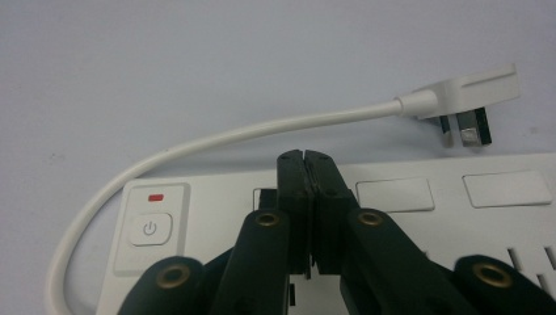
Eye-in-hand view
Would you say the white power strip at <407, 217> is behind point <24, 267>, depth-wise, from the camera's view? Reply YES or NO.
NO.
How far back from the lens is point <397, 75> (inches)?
About 6.9 in.
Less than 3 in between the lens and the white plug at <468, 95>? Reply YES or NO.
NO.
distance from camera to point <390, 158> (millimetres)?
About 152 mm.
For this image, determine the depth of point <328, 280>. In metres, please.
About 0.105 m.
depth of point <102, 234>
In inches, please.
About 5.9 in.
